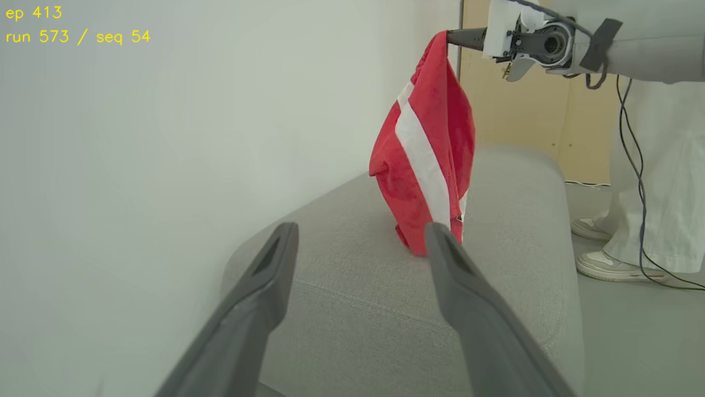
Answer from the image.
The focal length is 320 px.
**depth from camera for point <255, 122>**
60.0 cm

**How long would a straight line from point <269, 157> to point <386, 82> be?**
52.9 cm

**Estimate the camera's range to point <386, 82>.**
99.7 cm

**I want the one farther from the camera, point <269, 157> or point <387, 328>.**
point <269, 157>

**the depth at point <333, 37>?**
72.8 cm

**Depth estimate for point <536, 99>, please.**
159.2 cm

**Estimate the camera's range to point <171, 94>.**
46.5 cm

